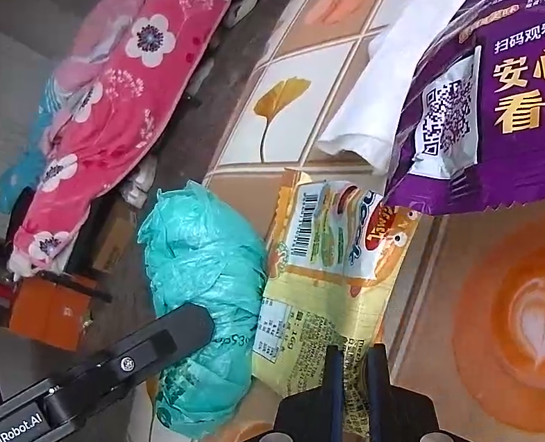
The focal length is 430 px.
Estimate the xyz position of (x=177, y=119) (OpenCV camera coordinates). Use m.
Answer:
(-0.495, -0.515, 2.097)

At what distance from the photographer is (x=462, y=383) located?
0.12 meters

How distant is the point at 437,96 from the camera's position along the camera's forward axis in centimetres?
10.3

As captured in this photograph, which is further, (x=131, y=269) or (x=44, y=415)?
(x=131, y=269)

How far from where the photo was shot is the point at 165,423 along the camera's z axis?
0.560 ft

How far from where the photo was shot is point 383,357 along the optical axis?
10.9 centimetres

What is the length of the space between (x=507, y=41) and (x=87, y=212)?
1977 mm

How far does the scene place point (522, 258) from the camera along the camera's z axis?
0.12 meters

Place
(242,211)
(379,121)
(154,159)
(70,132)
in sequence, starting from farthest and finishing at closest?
(154,159), (70,132), (242,211), (379,121)

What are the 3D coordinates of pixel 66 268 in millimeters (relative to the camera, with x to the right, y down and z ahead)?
(-1001, 203, 1879)

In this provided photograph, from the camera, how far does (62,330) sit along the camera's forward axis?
1.93 metres

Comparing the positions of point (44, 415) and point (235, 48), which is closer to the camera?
point (44, 415)

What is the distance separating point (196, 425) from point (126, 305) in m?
1.61

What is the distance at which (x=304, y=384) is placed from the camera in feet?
0.44

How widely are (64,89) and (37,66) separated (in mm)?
2028

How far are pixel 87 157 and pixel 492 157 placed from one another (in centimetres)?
193.8

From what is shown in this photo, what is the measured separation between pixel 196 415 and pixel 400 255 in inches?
4.36

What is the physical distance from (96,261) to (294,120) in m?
1.92

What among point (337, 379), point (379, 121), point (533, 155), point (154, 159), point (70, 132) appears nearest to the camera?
point (533, 155)

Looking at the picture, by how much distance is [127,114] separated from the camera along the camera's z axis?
1.84m

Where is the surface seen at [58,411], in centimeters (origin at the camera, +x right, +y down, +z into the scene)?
(-7.1, 5.7, 11.4)

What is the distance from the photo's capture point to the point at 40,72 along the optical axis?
3.39 m

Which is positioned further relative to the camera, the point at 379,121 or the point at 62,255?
the point at 62,255
